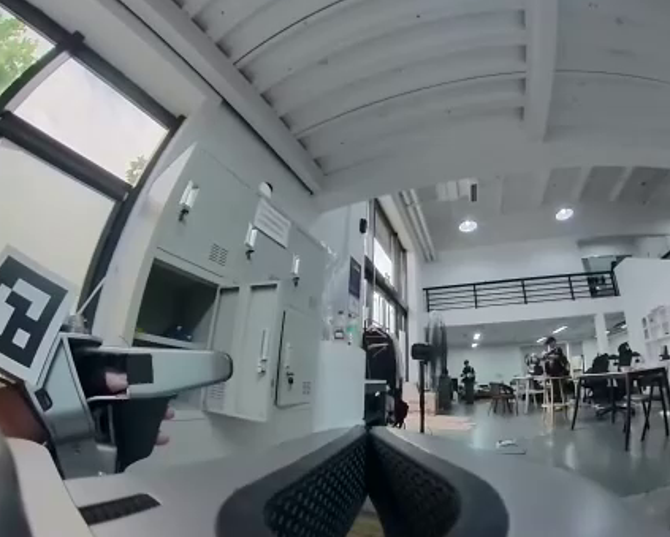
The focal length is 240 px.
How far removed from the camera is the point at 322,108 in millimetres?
1701

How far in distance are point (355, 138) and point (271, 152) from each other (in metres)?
0.673

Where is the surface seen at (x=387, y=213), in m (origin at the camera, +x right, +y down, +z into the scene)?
(1.035, -1.146, 4.826)

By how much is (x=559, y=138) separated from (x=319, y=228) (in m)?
2.150

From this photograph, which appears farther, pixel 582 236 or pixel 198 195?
pixel 582 236

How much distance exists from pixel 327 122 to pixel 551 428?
13.132ft

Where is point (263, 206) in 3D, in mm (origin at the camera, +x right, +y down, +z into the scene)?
(-318, -277, 1082)

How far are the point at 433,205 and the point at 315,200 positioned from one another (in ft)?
10.340

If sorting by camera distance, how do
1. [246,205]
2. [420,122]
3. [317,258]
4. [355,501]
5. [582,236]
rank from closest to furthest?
[355,501] < [246,205] < [317,258] < [420,122] < [582,236]

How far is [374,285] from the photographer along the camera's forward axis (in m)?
3.812

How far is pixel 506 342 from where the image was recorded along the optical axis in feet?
11.890

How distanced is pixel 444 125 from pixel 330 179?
3.528 ft

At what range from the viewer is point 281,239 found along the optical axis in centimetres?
114.9

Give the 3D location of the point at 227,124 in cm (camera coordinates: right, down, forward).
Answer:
(-72.2, -95.7, 148.9)

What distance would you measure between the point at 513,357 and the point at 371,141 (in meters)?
4.249

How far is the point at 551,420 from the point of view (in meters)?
2.006

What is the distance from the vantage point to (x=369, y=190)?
2.066 m

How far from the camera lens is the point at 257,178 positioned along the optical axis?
5.539 ft

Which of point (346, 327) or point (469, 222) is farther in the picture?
point (469, 222)

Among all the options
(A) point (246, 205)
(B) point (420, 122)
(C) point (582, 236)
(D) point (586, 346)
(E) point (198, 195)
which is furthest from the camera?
(C) point (582, 236)

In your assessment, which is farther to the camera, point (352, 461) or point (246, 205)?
point (246, 205)

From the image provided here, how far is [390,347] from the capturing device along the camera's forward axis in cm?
256.4

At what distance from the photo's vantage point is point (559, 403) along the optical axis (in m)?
2.243
